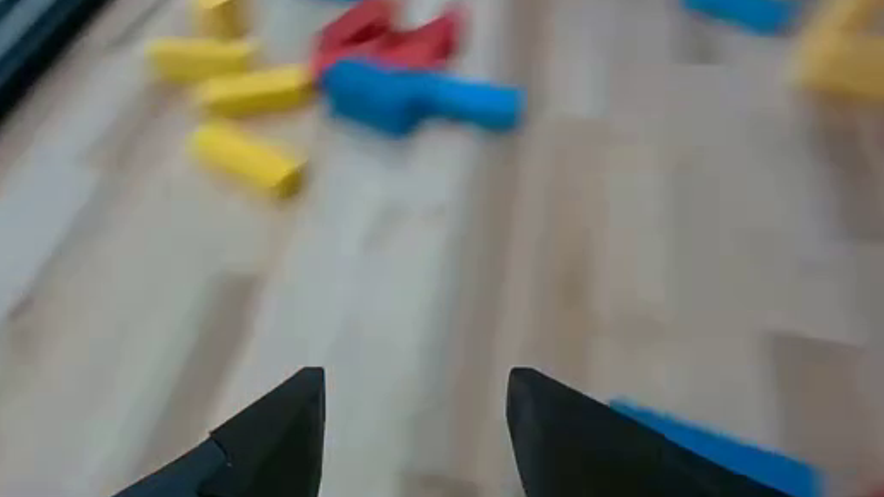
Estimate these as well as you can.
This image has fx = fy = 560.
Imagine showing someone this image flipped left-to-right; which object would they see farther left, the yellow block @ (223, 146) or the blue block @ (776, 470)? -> the blue block
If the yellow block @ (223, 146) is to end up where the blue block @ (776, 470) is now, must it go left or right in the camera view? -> right
